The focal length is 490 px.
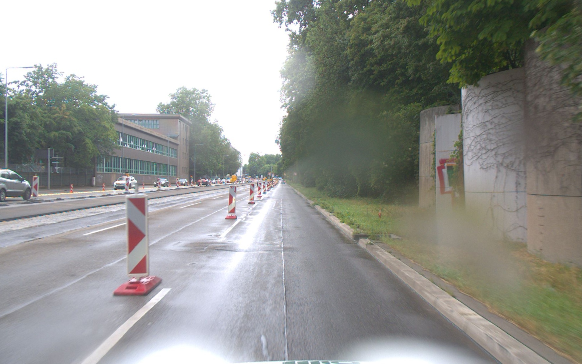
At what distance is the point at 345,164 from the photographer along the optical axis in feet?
106

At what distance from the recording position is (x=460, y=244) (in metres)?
11.3

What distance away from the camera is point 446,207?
21.1 meters

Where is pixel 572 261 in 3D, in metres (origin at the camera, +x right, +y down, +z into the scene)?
(4.82, 1.38, 8.53)

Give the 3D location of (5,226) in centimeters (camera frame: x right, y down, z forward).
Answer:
(-859, 133, 1451)

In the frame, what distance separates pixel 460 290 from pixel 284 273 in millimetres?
2888

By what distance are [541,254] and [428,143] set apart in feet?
45.5

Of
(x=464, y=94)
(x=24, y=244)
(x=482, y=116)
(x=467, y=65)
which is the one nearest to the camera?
(x=24, y=244)

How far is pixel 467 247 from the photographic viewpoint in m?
10.6

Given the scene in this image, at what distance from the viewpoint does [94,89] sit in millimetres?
64952

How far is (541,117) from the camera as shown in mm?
9425

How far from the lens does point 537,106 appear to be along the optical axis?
959cm

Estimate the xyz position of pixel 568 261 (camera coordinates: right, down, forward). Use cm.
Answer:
(476, 137, 854)

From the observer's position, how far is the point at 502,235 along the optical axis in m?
12.9

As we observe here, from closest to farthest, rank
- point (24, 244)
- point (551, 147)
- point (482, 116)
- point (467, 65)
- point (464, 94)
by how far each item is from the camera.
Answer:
1. point (551, 147)
2. point (24, 244)
3. point (467, 65)
4. point (482, 116)
5. point (464, 94)

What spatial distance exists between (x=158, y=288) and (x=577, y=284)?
19.8ft

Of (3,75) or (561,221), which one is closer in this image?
(561,221)

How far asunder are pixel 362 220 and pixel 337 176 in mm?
19990

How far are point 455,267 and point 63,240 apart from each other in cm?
871

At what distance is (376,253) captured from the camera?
10078 mm

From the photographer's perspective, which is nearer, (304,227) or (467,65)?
(467,65)

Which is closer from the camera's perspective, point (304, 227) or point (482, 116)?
point (482, 116)

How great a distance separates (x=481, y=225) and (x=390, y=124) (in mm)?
12126
